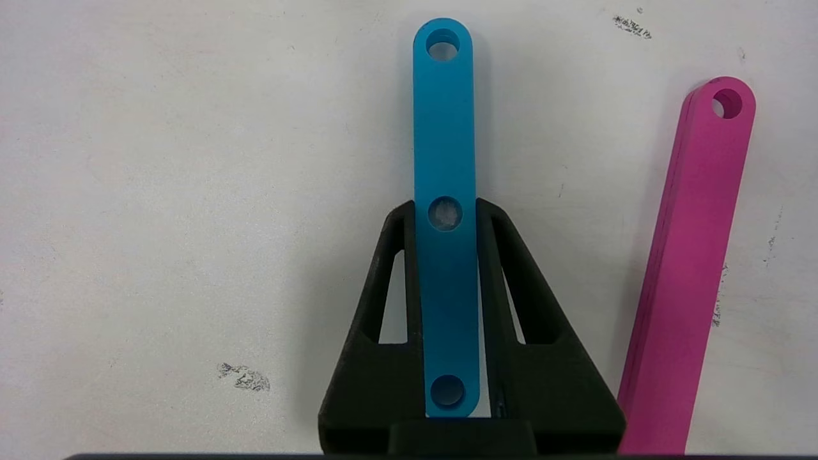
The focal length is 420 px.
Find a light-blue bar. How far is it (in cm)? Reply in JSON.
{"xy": [445, 159], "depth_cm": 11.7}
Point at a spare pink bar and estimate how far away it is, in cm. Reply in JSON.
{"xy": [689, 269], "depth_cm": 11.5}
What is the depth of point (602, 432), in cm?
7.0
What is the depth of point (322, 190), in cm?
12.3
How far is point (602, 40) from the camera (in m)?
0.13
